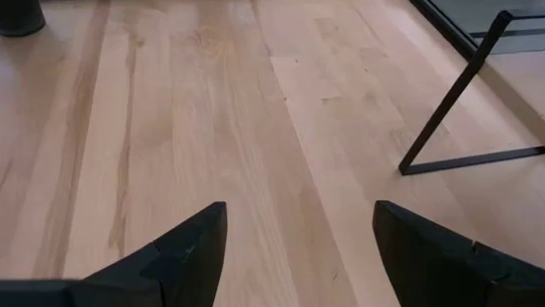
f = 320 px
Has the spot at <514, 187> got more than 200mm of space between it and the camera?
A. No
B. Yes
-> B. Yes
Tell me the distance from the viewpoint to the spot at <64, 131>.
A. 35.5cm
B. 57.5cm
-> A. 35.5cm
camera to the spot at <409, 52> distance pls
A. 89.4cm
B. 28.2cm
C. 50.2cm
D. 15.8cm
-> C. 50.2cm
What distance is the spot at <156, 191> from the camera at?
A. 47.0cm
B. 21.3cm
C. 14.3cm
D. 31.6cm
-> D. 31.6cm
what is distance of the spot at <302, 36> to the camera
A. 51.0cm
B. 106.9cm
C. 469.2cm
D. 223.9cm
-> A. 51.0cm
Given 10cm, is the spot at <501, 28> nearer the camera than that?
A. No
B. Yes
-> A. No
